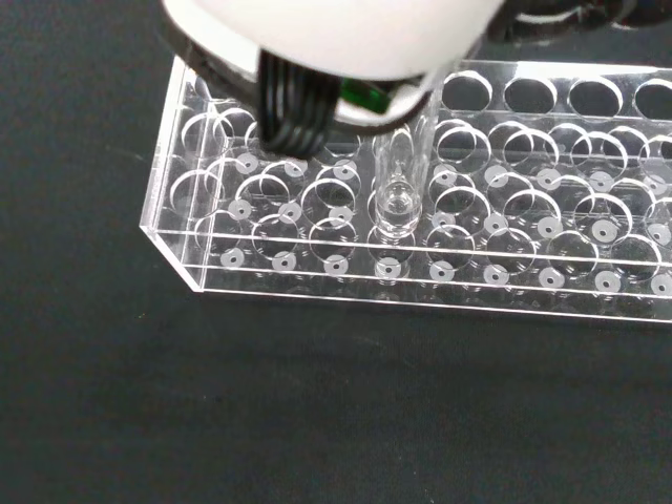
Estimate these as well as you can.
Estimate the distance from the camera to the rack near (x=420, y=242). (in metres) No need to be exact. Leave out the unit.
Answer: 0.29
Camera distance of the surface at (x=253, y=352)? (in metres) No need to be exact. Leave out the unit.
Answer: 0.28
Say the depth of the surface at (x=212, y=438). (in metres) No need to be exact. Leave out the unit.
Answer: 0.27
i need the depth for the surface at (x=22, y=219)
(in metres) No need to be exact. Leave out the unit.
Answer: 0.31
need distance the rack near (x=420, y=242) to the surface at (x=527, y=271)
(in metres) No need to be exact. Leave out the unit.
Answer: 0.05
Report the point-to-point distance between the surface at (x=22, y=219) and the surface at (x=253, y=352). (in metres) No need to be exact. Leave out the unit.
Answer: 0.13
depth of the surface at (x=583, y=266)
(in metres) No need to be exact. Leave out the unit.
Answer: 0.28
